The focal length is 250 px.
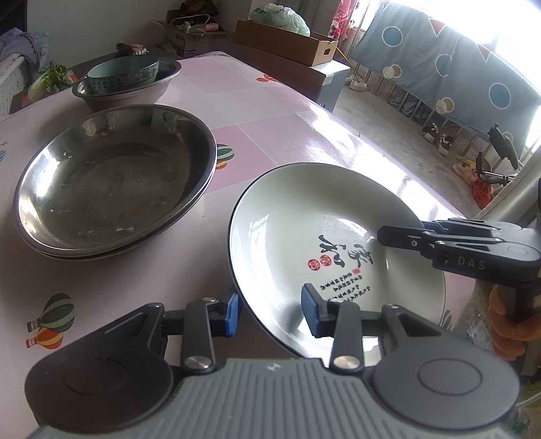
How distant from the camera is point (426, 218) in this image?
0.925ft

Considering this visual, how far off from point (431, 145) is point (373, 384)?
2.272 metres

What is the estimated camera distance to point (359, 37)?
1.909 m

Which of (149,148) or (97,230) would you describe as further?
(149,148)

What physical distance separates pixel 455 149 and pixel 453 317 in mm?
2205

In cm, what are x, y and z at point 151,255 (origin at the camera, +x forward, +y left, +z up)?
(17.7, 9.2, -1.9)

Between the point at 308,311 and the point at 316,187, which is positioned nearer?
the point at 308,311

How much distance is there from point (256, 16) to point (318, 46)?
1.209 ft

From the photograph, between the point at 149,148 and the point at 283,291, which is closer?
the point at 283,291

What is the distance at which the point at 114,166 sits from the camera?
216mm

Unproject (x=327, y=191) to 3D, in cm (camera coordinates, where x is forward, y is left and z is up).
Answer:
(21.9, -4.9, 3.4)

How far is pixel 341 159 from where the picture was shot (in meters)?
0.306

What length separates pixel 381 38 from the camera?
1687 millimetres

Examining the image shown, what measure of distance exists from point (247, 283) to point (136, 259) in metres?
0.093

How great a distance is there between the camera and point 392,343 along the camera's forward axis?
0.070 meters

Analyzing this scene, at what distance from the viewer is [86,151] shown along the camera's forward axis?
0.212m

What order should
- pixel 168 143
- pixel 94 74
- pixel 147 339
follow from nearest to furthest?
pixel 147 339 → pixel 168 143 → pixel 94 74

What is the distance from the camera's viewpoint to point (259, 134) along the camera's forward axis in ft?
0.990

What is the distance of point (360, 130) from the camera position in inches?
58.69

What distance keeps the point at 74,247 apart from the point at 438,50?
2.529 meters

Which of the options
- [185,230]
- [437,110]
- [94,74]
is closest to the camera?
[185,230]

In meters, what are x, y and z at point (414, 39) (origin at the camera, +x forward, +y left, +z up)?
(1.475, -1.254, 1.693)

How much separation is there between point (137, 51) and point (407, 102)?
2326 millimetres
